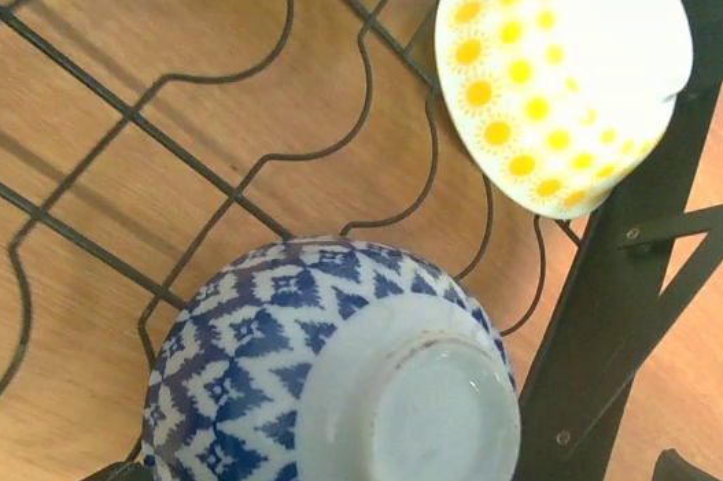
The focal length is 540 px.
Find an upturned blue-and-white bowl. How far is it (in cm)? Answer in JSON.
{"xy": [239, 376], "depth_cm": 12.3}
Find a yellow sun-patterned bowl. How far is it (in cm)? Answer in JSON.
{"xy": [568, 88], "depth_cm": 19.2}
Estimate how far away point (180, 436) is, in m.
0.127
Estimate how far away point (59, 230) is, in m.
0.138
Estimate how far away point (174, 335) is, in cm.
14.2
